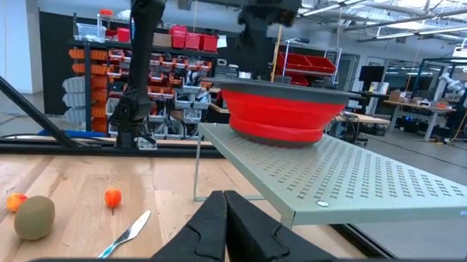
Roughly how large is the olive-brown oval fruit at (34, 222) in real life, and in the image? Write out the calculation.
Physical span ≈ 6.0 cm
Endpoints: (34, 196), (34, 239)
Span in pixels = 239 - 196 = 43 px
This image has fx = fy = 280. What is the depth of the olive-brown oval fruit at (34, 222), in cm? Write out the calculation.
Depth = focal length × physical span / span in pixels = 280 × 6.0 / 43 = 39.1 cm
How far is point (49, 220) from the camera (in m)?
0.381
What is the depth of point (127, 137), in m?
0.742
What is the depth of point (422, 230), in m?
2.233
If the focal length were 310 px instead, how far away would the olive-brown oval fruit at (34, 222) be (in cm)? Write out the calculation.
Depth = focal length × physical span / span in pixels = 310 × 6.0 / 43 = 43.3 cm
